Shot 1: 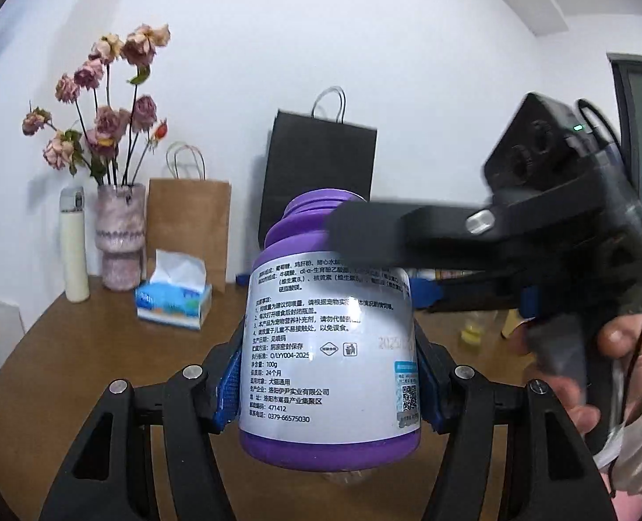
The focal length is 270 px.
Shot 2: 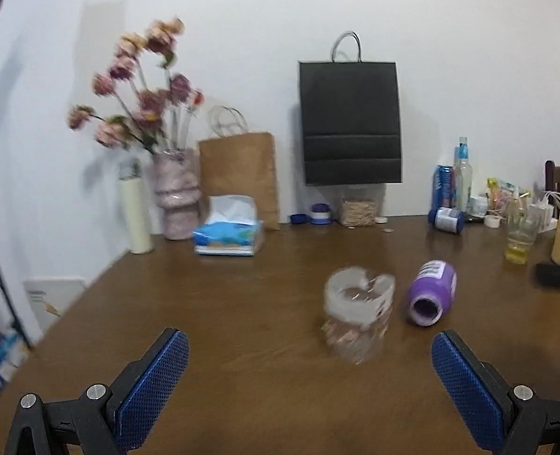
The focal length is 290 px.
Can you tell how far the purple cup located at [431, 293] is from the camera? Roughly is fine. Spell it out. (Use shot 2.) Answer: Twelve inches
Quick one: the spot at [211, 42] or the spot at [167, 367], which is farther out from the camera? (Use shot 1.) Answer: The spot at [211, 42]
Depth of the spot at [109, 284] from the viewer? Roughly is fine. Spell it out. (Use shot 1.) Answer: Nineteen inches
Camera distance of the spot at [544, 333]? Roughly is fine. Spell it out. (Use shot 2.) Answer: Ten inches
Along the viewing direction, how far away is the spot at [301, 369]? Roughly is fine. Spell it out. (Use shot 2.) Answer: Eleven inches
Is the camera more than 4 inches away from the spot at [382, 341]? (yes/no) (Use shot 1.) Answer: No
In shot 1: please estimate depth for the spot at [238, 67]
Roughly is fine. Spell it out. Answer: Twenty-two inches
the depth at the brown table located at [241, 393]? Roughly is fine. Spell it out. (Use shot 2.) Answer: Ten inches
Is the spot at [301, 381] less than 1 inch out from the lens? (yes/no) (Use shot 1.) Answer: No
